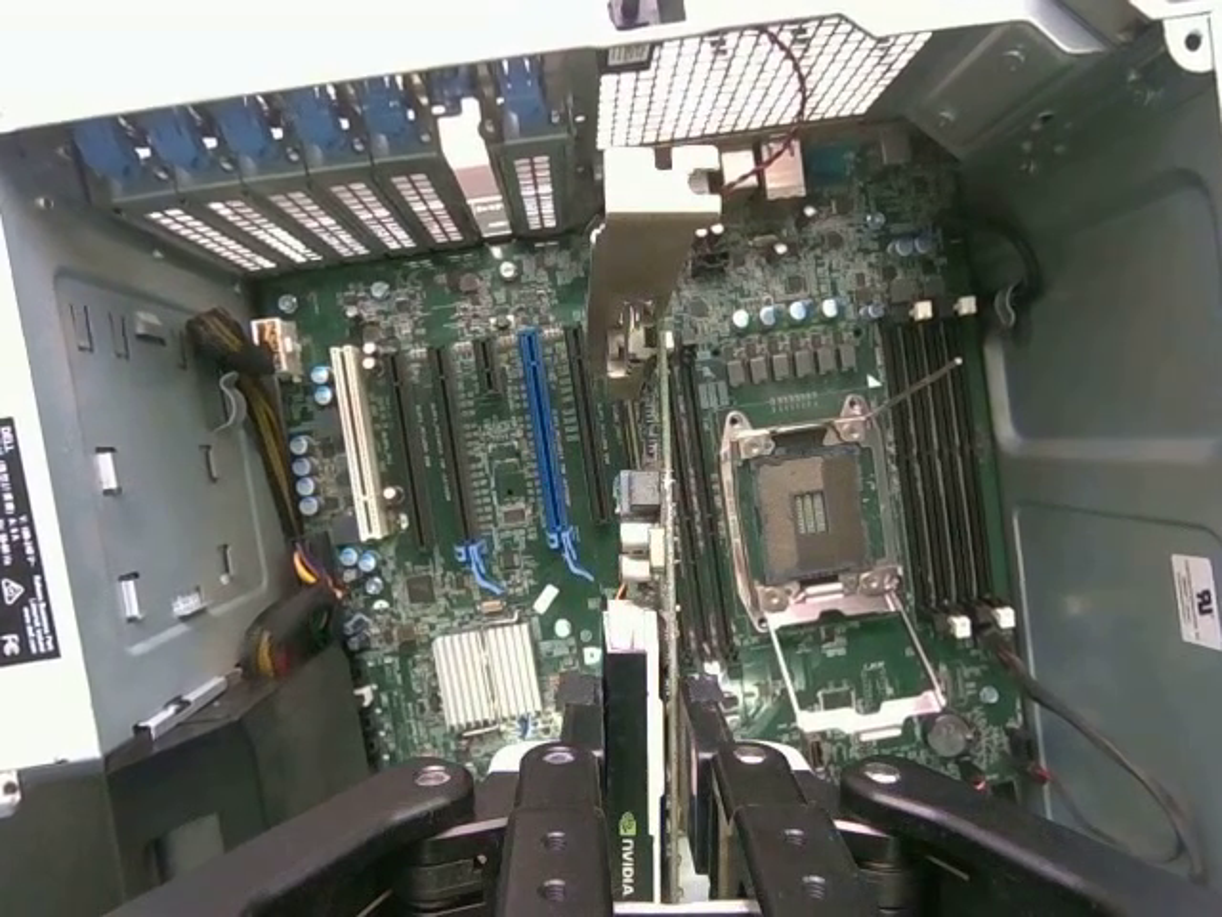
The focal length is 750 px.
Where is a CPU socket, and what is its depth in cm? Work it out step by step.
Pixel: (812, 554)
Opposite edges: (797, 424), (822, 615)
Size in the image = √((822 - 797)² + (615 - 424)²) = 193 px
True size ≈ 8.8 cm
Distance = focal length · true size / size in the image = 750 · 8.8 / 193 = 34.2 cm
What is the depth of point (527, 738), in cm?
34.4
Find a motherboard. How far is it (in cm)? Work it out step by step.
Pixel: (472, 472)
Opposite edges: (335, 563), (989, 452)
Size in the image = √((989 - 335)² + (563 - 452)²) = 663 px
True size ≈ 30.5 cm
Distance = focal length · true size / size in the image = 750 · 30.5 / 663 = 34.5 cm
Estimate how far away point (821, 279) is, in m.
0.345
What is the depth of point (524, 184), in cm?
27.1
